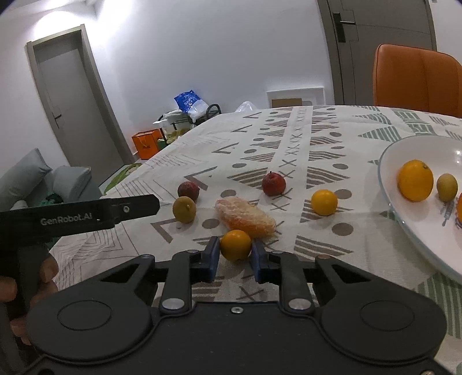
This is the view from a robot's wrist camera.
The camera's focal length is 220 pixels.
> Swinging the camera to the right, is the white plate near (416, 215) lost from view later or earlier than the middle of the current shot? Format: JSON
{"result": "later"}
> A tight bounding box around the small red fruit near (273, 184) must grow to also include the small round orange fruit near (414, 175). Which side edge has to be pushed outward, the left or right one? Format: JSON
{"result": "right"}
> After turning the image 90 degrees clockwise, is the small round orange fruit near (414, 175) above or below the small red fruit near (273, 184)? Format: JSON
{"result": "below"}
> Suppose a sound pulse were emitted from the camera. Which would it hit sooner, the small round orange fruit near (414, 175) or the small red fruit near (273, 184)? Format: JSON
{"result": "the small round orange fruit"}
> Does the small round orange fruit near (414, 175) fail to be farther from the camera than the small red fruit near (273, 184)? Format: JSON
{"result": "yes"}
